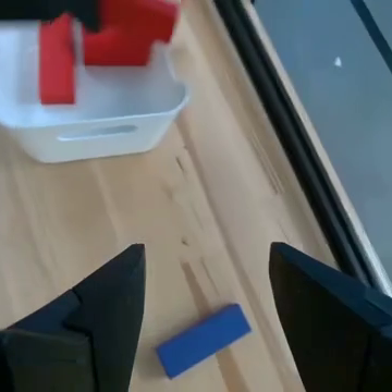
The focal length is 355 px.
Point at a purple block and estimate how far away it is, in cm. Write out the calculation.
Pixel: (203, 340)
Edges: (161, 364), (244, 315)
Size in the image = √((244 − 161)² + (364 − 315)²) = 96 px
True size ≈ 7.5 cm
Distance from the camera = focal length × true size / size in the image = 355 × 7.5 / 96 = 27.7 cm
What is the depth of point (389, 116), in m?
1.571
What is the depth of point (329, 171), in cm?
35.9
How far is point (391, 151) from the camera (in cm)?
151.6
